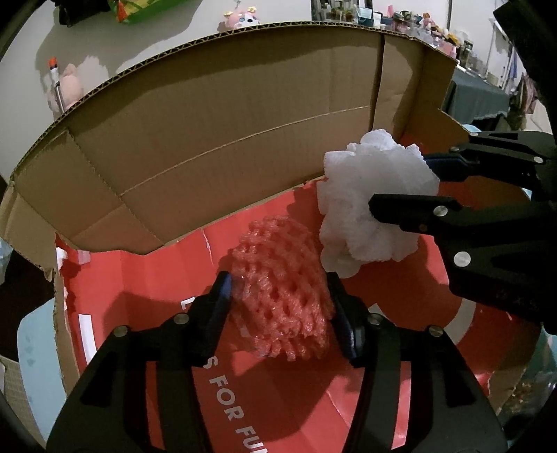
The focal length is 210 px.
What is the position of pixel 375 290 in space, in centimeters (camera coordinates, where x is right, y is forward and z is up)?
(7.3, 14.1, -5.0)

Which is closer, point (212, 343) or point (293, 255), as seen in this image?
point (212, 343)

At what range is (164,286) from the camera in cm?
15.3

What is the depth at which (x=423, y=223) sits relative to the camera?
7.7 cm

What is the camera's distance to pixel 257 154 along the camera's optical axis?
16.8cm

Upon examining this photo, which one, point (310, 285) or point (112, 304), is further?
point (112, 304)

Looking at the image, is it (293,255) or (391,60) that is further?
(391,60)

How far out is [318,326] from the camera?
3.13 inches

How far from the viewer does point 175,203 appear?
6.61 inches

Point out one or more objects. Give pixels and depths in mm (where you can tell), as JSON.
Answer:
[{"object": "white net", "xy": [350, 203]}, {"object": "red floor", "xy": [285, 393], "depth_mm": 107}, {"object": "pink foam net", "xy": [282, 285]}]

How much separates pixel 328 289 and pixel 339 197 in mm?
55

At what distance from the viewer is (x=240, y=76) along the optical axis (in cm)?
11.2

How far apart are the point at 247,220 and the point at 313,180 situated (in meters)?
0.07

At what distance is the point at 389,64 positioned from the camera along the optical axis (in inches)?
5.28

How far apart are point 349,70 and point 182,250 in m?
0.20

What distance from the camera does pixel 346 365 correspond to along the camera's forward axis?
0.11m

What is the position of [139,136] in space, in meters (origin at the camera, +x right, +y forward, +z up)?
(-0.089, 0.110, 0.056)

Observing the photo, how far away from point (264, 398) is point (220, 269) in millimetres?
101
